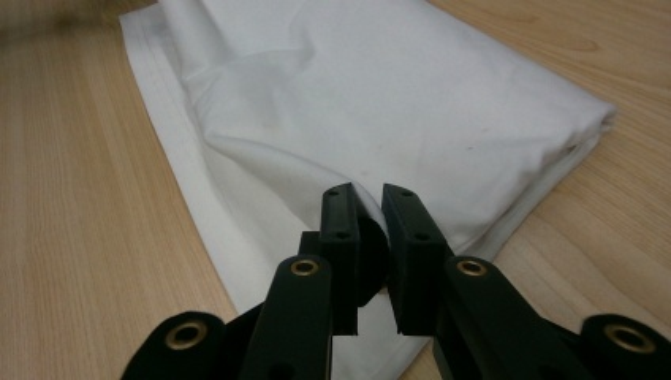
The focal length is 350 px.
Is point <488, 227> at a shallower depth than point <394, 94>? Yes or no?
Yes
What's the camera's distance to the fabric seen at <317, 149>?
17.7 cm
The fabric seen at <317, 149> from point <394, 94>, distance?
5.2 cm
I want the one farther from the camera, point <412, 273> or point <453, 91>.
Point <453, 91>
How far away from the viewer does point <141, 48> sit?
28.6 cm
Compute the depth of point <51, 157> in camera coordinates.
23.0 cm
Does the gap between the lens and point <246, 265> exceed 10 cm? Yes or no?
Yes
